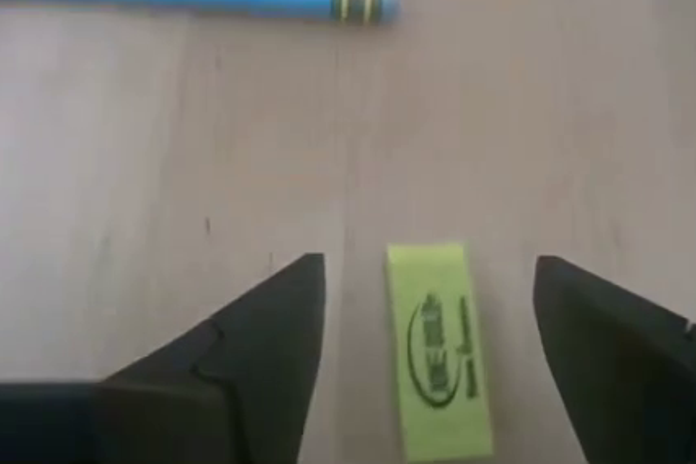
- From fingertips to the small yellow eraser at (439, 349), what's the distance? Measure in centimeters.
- about 2.0 centimetres
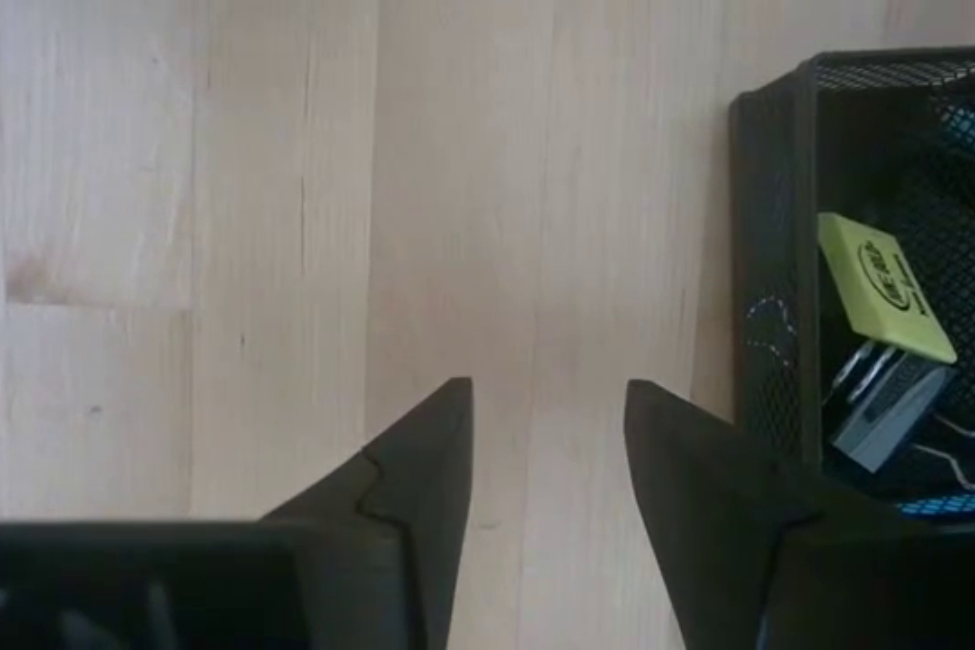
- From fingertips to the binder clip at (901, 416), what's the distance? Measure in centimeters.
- about 9.2 centimetres
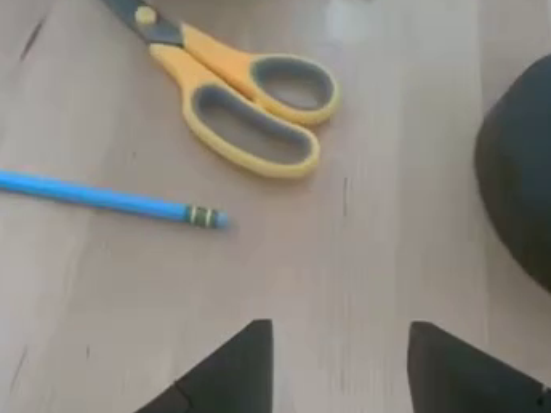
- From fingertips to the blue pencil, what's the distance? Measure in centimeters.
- about 18.3 centimetres
